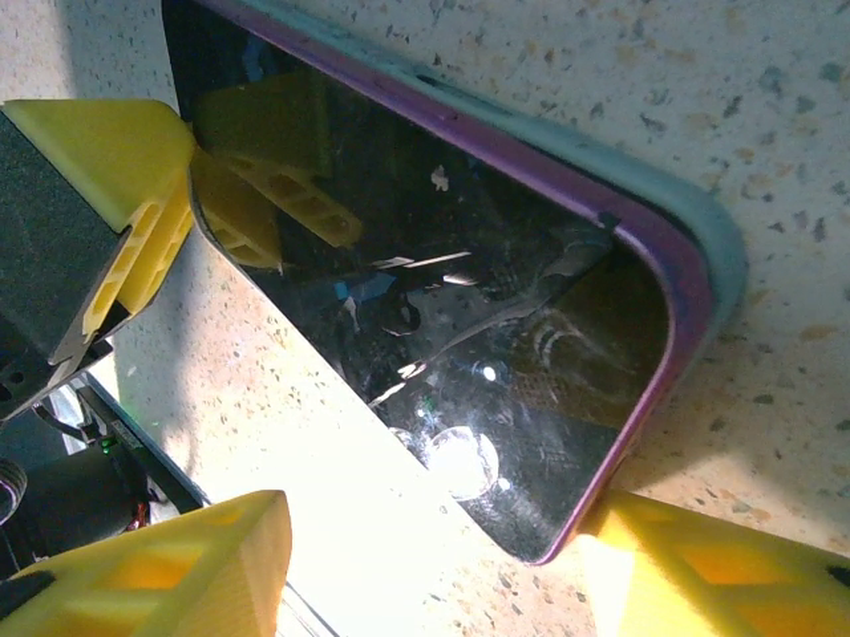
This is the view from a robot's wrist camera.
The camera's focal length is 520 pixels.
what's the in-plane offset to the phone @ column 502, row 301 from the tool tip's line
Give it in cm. Just 1.1 centimetres to the right and 3.7 centimetres up.
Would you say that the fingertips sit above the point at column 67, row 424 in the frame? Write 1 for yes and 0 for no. 0.
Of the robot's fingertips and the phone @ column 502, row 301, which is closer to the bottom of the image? The robot's fingertips are nearer the bottom of the image than the phone @ column 502, row 301.
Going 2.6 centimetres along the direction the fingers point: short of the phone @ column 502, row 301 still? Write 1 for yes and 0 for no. 0
